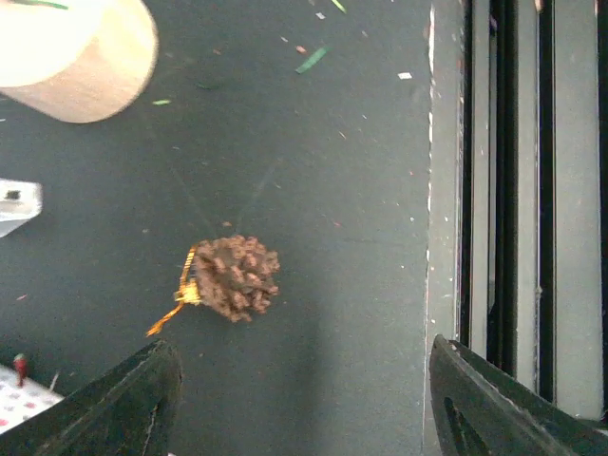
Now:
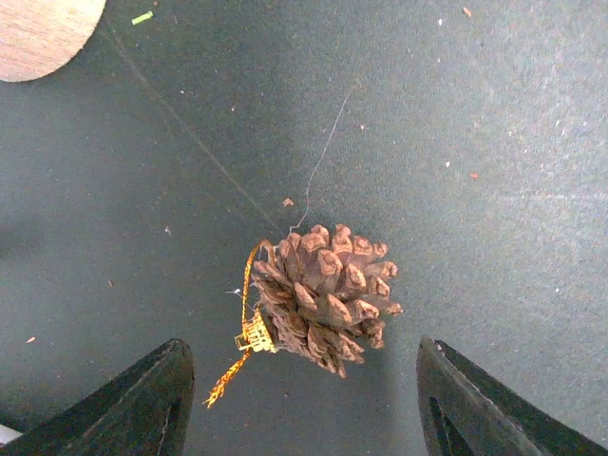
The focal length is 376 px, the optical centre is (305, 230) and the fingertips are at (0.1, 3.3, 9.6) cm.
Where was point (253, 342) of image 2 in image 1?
[185, 296]
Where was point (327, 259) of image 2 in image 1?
[236, 249]
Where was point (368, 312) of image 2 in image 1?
[253, 280]
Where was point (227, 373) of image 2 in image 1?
[166, 316]
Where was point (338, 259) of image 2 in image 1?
[243, 251]
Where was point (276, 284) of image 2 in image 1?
[205, 258]
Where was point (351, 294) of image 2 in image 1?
[246, 270]
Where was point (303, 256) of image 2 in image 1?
[226, 247]
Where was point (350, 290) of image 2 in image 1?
[246, 268]
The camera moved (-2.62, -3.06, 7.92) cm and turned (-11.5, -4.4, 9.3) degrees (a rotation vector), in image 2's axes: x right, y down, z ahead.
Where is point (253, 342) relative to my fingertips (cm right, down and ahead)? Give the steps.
In image 1: (185, 296)
Lens distortion: small
Without the rotation = (185, 296) rotated by (11.5, 4.4, -9.3) degrees = (224, 235)
Parallax in y = 235 - 342 = -107 px
Pixels from centre = 235 - 230 = 5 px
Depth = (focal length · move down - pixels from centre · move ahead) / parallax = (376 · (-3.06) - 5 · 7.92) / (-107) = (-1150.56 - 39.6) / (-107) = -1190.16 / (-107) = 11.1 cm
Right of the camera = (x - centre x) · depth / focal length = (253 - 305) · 11.1 / 376 = -1.5 cm
Down from the camera = (y - centre y) · depth / focal length = (342 - 230) · 11.1 / 376 = 3.3 cm
From the fingertips = (right, down, depth) - fingertips = (-1.5, 3.3, 11.1) - (0.1, 3.3, 9.6) = (-1.6, 0.0, 1.5) cm
If I closed now, would that point be between the fingertips? maybe
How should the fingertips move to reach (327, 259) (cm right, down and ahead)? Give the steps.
In image 1: (236, 249)
Lens distortion: small
Without the rotation = (236, 249) rotated by (11.5, 4.4, -9.3) degrees = (263, 182)
Parallax in y = 182 - 259 = -77 px
Pixels from centre = 182 - 230 = -48 px
Depth = (focal length · move down - pixels from centre · move ahead) / parallax = (376 · (-3.06) - (-48) · 7.92) / (-77) = (-1150.56 - (-380.16)) / (-77) = -770.4 / (-77) = 10.0 cm
Right of the camera = (x - centre x) · depth / focal length = (327 - 305) · 10.0 / 376 = 0.6 cm
Down from the camera = (y - centre y) · depth / focal length = (259 - 230) · 10.0 / 376 = 0.8 cm
From the fingertips = (right, down, depth) - fingertips = (0.6, 0.8, 10.0) - (0.1, 3.3, 9.6) = (0.5, -2.5, 0.4) cm
If I closed now, would that point be between the fingertips? no
